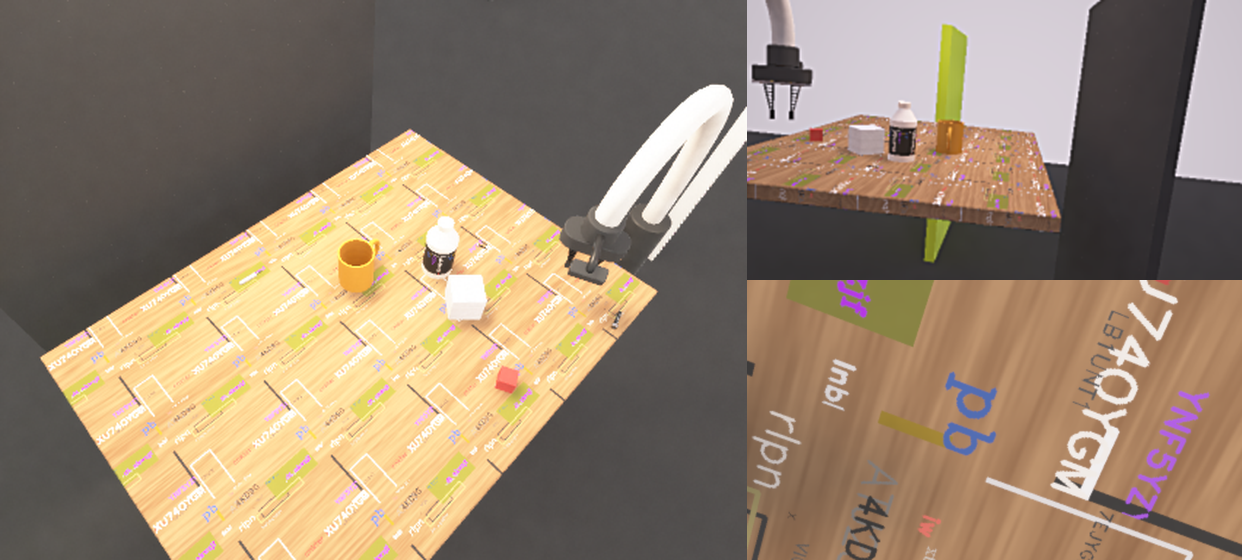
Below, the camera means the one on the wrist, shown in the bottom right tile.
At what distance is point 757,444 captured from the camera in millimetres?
206

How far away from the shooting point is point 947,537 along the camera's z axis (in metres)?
0.210

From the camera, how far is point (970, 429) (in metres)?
0.197

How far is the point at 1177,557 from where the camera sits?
0.203 m

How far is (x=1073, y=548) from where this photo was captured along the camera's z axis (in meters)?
0.206
